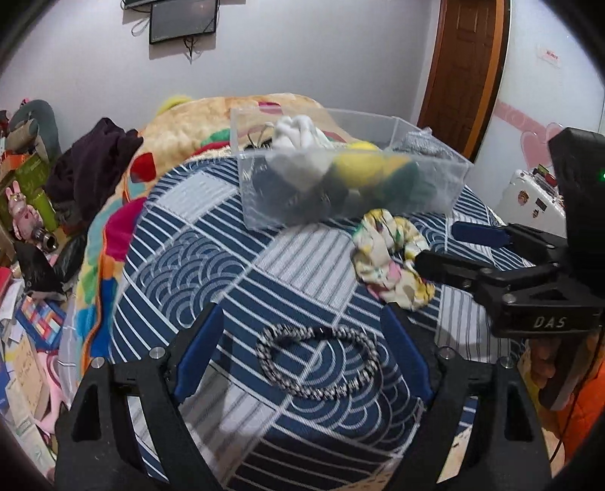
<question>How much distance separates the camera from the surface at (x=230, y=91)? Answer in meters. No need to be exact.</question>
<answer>1.19 meters</answer>
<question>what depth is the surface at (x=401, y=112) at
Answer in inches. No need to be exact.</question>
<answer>72 inches</answer>
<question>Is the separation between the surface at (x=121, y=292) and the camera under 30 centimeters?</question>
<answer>yes</answer>
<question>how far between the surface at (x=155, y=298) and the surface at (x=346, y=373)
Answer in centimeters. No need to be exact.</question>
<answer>14 centimeters</answer>
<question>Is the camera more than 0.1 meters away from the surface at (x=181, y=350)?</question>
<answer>no</answer>
